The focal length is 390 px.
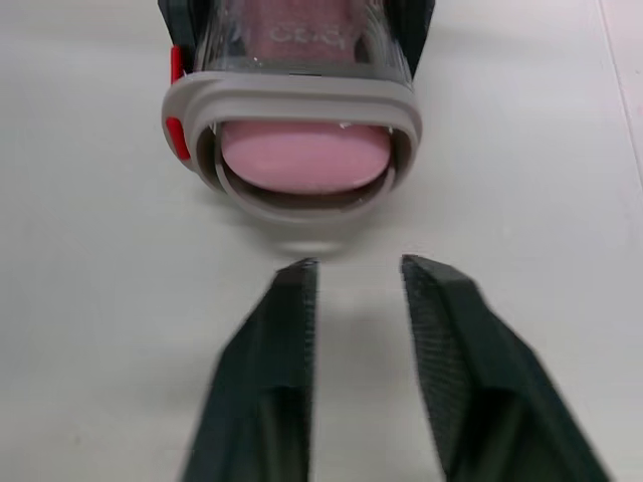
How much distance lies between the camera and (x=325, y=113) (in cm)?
10.6

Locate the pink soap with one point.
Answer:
[303, 155]

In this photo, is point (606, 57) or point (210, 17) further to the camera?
point (606, 57)

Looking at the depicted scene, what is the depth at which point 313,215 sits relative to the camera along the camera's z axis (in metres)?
0.128

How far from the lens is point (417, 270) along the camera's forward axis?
88mm

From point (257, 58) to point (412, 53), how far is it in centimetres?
5.8

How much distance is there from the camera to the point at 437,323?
0.244 ft

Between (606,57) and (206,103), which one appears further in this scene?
(606,57)

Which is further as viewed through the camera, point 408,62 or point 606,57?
point 606,57

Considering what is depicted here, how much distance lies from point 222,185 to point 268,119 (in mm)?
31

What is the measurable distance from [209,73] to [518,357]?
10.0 cm

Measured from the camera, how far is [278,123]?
109mm

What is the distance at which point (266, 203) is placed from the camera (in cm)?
12.7

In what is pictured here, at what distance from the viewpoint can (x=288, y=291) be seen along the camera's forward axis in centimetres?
7.7

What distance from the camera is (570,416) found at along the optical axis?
6.1 cm

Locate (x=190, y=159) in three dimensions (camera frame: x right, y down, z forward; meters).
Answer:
(-0.042, -0.027, 0.125)

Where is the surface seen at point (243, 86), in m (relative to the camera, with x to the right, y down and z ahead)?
(-0.021, -0.041, 0.104)

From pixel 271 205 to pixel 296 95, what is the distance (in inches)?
1.42
